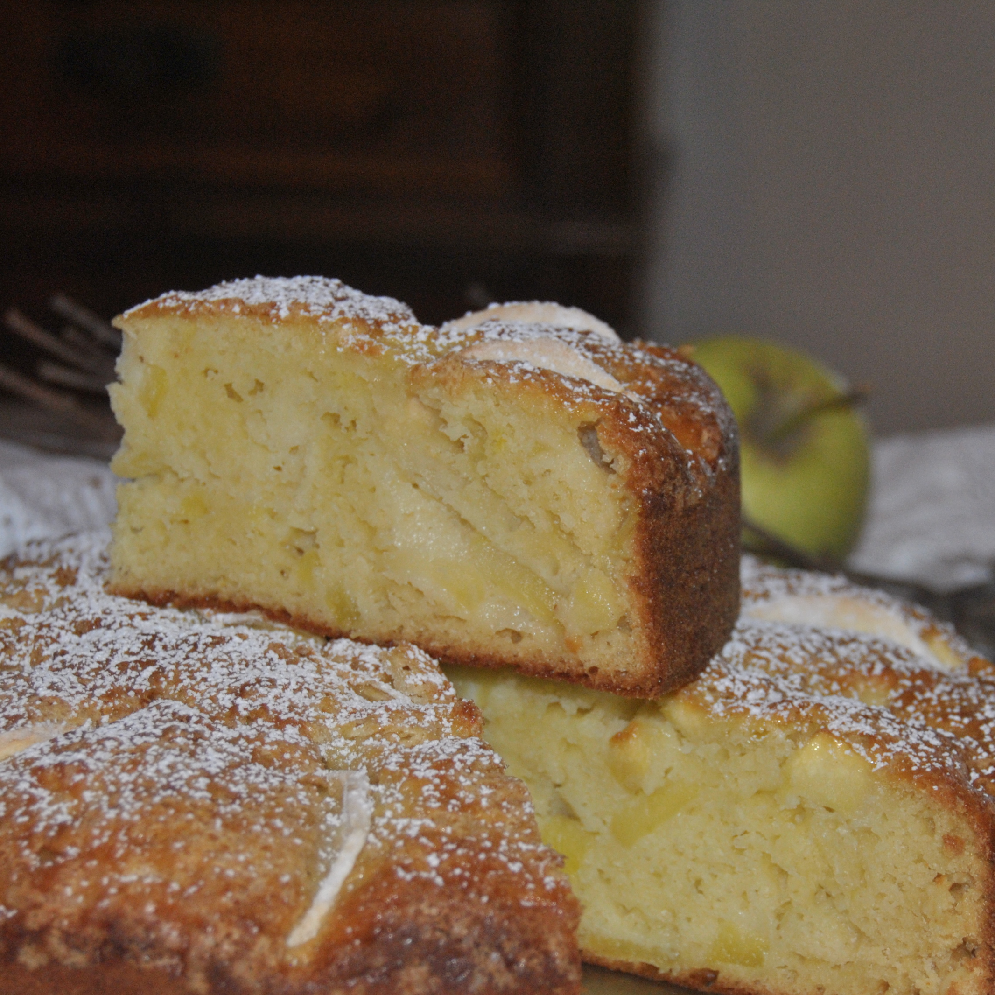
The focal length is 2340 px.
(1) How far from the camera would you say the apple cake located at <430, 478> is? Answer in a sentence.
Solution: Along the camera's viewing axis, the apple cake located at <430, 478> is 421 mm out.
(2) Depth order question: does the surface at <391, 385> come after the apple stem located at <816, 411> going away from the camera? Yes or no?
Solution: No.
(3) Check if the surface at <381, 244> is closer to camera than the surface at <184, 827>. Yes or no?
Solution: No.
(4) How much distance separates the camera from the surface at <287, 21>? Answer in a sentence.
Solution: Relative to the camera, the surface at <287, 21> sits at a depth of 881 mm.
